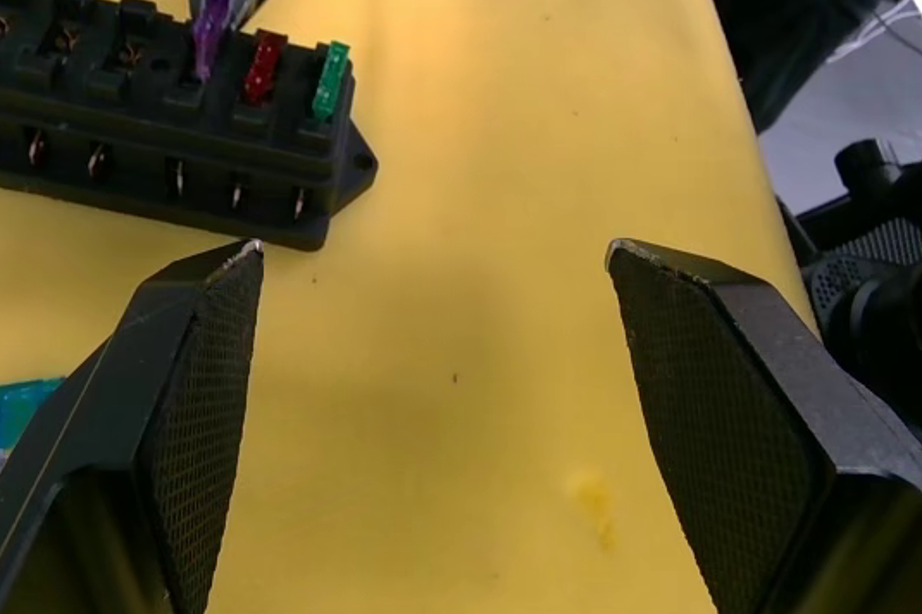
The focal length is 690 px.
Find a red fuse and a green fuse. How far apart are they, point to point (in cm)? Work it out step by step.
Red fuse: at (266, 66), depth ≈ 15.7 cm
Green fuse: at (331, 80), depth ≈ 16.0 cm
Gap in the image plane ≈ 1.5 cm
Depth gap = 16.0 - 15.7 = 0.3 cm
Distance = √(gap in the image plane² + depth gap²) = √(1.5² + 0.3²) = 1.5 cm
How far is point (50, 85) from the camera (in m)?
0.15
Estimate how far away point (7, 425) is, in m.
0.13
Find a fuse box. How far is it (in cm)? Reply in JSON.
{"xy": [152, 107], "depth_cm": 15.3}
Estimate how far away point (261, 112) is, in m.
0.15
